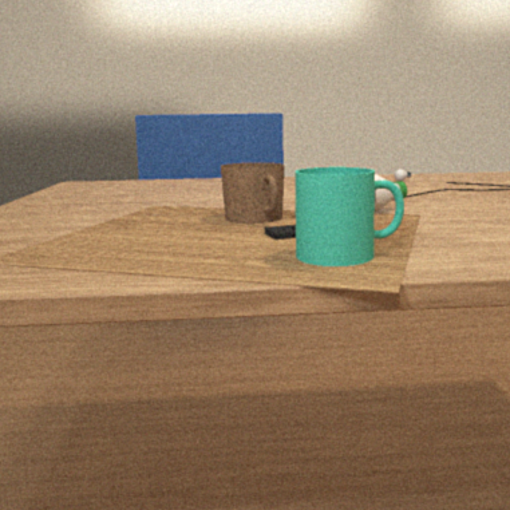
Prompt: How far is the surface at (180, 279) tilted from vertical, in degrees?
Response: 88

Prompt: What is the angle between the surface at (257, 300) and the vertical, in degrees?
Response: 0

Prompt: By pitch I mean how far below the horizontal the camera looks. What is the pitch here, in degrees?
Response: 14

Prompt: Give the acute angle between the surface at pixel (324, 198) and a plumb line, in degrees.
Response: 0

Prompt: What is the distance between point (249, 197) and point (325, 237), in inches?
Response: 10.0

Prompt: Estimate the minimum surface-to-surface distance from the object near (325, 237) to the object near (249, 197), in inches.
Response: 5.5

